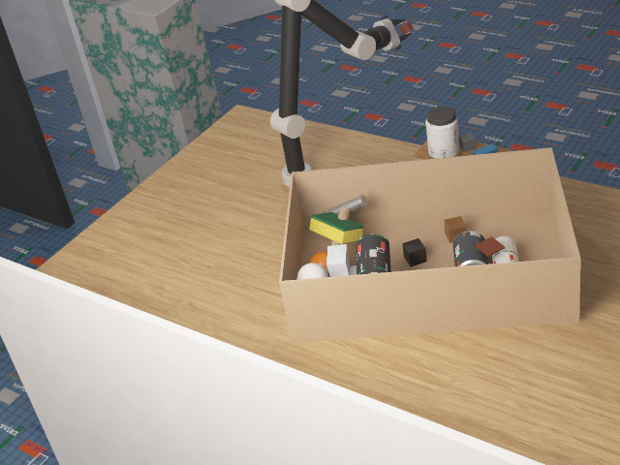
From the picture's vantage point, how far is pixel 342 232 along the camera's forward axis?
223.7 cm

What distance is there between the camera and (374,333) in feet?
6.914

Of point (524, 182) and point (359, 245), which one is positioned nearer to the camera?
point (359, 245)

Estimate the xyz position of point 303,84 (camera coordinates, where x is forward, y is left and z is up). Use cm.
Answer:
(471.8, 3.0, 69.7)

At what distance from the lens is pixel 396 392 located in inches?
77.90

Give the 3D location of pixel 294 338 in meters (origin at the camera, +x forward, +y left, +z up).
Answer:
(2.128, 0.034, -0.226)

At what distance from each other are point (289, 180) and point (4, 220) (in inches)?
78.83

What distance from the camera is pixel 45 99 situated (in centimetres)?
499.0

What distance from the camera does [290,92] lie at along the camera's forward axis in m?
2.458

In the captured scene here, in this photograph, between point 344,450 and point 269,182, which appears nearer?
point 344,450

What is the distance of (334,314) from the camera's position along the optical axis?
2.080 m

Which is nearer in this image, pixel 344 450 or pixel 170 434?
pixel 344 450

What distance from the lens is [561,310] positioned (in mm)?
2042

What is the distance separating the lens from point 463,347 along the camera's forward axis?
2.051 metres

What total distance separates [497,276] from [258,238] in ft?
2.227

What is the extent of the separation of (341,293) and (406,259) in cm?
29.8

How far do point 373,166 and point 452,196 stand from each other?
0.676 ft
